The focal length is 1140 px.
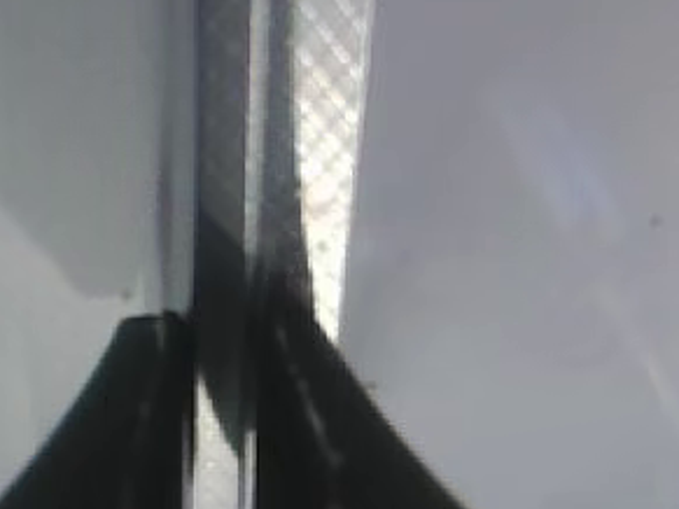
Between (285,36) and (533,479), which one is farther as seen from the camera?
(533,479)

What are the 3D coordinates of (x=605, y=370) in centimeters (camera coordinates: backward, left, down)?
(-14.4, -3.1, 1.3)

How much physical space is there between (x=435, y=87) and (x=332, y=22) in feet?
0.048

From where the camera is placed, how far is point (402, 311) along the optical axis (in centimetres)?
13.4

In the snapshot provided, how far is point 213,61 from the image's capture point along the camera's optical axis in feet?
0.355

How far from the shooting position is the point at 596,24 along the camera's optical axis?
115 mm

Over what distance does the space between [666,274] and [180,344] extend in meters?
0.059

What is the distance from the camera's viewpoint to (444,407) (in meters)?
0.143

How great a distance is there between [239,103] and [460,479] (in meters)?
0.063

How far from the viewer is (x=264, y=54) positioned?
109mm

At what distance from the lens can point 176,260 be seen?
0.123 m

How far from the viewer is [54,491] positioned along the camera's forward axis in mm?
84

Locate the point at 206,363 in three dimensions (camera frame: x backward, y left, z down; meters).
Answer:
(-0.126, 0.014, 0.012)

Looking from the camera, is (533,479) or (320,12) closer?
(320,12)

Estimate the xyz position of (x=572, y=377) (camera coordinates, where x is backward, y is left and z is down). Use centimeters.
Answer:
(-14.3, -2.7, 1.4)

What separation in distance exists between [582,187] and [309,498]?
55mm

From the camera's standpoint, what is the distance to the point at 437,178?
0.408 feet

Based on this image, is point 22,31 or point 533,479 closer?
point 22,31

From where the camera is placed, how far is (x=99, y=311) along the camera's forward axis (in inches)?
5.10

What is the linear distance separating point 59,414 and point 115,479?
57 millimetres
